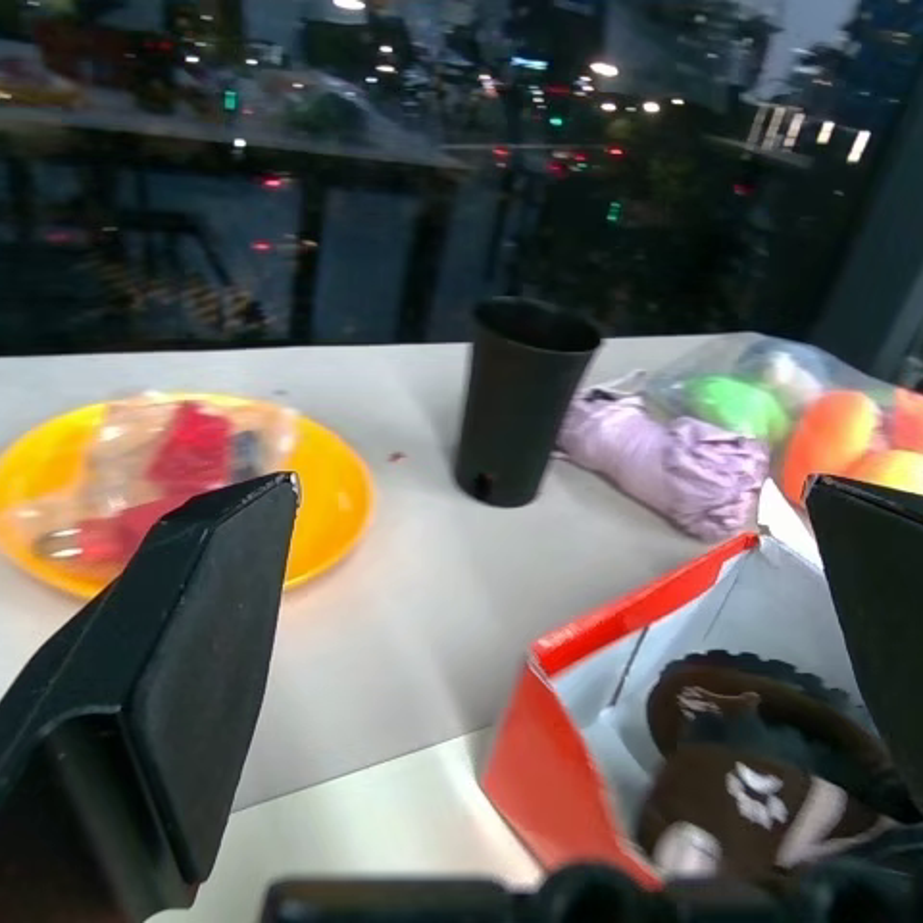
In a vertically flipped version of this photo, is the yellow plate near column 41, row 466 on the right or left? Left
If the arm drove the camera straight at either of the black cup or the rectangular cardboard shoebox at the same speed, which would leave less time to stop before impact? The rectangular cardboard shoebox
